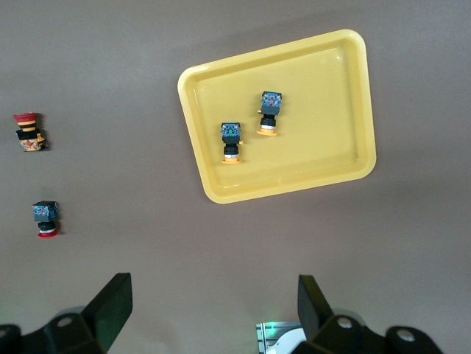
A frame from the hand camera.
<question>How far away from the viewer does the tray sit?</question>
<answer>The camera is 53.6 centimetres from the tray.</answer>
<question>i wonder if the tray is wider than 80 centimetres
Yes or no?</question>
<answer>no</answer>
